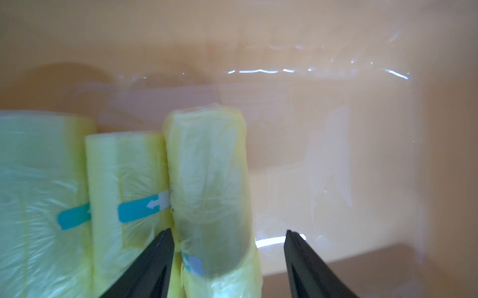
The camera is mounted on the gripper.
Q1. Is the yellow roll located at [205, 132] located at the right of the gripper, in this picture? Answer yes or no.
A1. No

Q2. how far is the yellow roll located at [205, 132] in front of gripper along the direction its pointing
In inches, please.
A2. Around 0.9 in

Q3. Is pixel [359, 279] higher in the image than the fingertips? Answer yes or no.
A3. No

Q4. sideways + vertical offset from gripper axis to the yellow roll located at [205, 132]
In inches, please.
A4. 0.7 in left and 2.1 in up

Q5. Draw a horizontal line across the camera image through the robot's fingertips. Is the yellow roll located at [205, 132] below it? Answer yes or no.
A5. No

